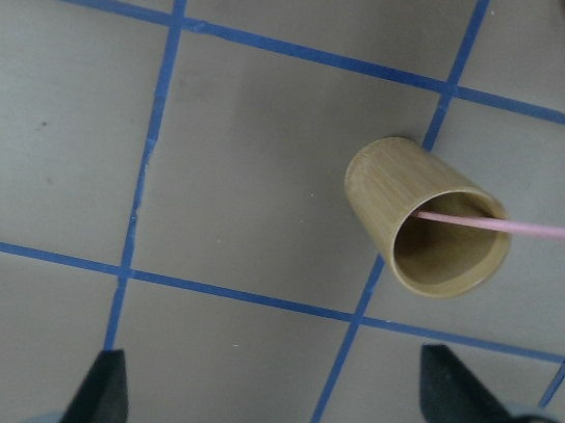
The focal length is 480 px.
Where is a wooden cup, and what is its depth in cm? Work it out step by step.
Location: (441, 260)
Edges: (347, 170), (493, 271)
Apparent size = √((493 − 347)² + (271 − 170)²) = 178 px
True size ≈ 14.1 cm
Distance from the camera = focal length × true size ÷ apparent size = 480 × 14.1 ÷ 178 = 38.0 cm
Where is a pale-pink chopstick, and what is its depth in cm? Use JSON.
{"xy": [498, 225], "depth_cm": 31.4}
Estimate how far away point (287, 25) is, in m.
0.388
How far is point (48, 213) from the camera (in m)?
0.443
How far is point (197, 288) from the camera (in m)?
0.472
